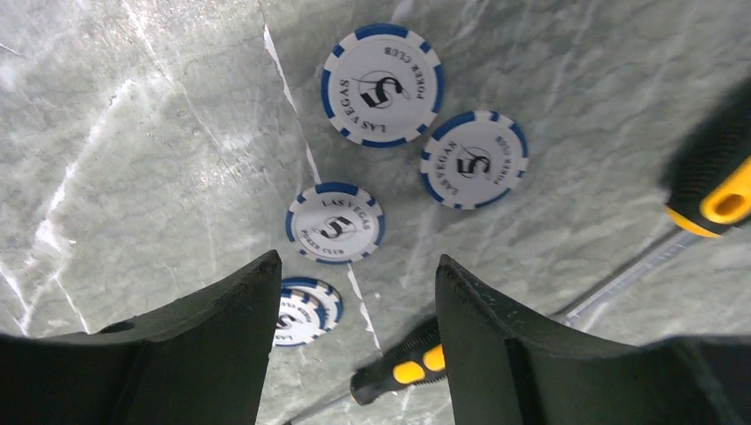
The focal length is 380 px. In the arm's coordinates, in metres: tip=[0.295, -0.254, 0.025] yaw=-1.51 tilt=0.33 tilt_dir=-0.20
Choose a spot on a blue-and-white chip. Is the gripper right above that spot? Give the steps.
Blue-and-white chip: at (382, 81)
Spot straight below the gripper: (357, 240)
Gap right in the image ≈ 0.009 m
Gap up in the image ≈ 0.066 m
Image right, in the arm's axes = (cos(yaw), sin(yaw)) = (cos(-1.51), sin(-1.51)) = (0.061, -0.998)
Image up, in the arm's axes = (-sin(yaw), cos(yaw)) = (0.998, 0.061)
Move = gap right * image right + gap up * image up = 0.009 * (0.061, -0.998) + 0.066 * (0.998, 0.061) = (0.066, -0.005) m
Target = tip + move = (0.295, -0.254) + (0.066, -0.005) = (0.361, -0.259) m
Length of the move = sqrt(0.066^2 + (-0.005)^2) = 0.066 m
Lined up (within 0.02 m)? 0.066 >= 0.02, so no
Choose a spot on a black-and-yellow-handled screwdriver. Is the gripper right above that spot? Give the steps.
Black-and-yellow-handled screwdriver: at (410, 365)
Spot straight below the gripper: (357, 240)
Gap right in the image ≈ 0.024 m
Gap up in the image ≈ -0.066 m
Image right, in the arm's axes = (cos(yaw), sin(yaw)) = (cos(-1.51), sin(-1.51)) = (0.061, -0.998)
Image up, in the arm's axes = (-sin(yaw), cos(yaw)) = (0.998, 0.061)
Move = gap right * image right + gap up * image up = 0.024 * (0.061, -0.998) + (-0.066) * (0.998, 0.061) = (-0.064, -0.028) m
Target = tip + move = (0.295, -0.254) + (-0.064, -0.028) = (0.231, -0.282) m
Length of the move = sqrt((-0.064)^2 + (-0.028)^2) = 0.070 m
Lined up (within 0.02 m)? 0.070 >= 0.02, so no
